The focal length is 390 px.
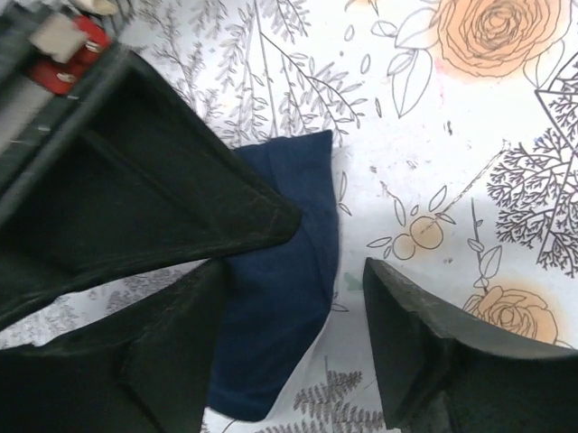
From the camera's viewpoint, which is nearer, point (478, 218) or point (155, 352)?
point (155, 352)

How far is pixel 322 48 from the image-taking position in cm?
16.5

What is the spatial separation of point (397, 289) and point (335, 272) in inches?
2.01

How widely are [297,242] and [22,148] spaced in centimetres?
9.2

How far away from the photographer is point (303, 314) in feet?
0.499

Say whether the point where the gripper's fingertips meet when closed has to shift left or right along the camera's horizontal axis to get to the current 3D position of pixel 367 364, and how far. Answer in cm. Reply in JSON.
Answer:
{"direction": "right", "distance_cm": 2.9}

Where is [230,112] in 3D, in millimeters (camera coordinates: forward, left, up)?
(188, 28, 50)

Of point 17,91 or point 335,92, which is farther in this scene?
point 335,92

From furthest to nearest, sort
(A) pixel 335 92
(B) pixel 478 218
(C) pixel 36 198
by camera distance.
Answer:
(A) pixel 335 92, (B) pixel 478 218, (C) pixel 36 198

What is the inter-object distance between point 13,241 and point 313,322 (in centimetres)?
10.2

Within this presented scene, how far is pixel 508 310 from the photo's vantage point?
0.425ft

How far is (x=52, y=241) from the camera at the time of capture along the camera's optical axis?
0.106m

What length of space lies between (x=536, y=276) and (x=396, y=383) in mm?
66

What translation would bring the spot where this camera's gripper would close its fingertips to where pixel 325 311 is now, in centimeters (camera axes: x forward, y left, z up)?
(0.5, -1.2, -1.8)

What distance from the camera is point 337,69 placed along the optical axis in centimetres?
16.1

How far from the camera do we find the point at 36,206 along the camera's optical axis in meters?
0.103

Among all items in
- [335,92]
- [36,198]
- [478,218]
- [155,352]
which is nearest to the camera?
[155,352]

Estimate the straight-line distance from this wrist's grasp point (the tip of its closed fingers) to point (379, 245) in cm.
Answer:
3.5

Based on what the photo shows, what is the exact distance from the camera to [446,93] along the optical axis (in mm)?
140

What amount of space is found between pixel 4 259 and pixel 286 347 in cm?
9.8

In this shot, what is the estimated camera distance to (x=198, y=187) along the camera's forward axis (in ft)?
0.411

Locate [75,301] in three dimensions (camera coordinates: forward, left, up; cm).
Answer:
(24.9, 13.6, -5.4)

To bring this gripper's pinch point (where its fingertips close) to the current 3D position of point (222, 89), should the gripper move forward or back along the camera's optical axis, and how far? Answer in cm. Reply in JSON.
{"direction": "forward", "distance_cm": 4.2}

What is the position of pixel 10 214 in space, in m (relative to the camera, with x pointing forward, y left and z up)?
(0.090, 0.064, 0.001)

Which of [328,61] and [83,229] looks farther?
[328,61]

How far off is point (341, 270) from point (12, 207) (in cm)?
11.3

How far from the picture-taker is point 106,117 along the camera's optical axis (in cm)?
10.9
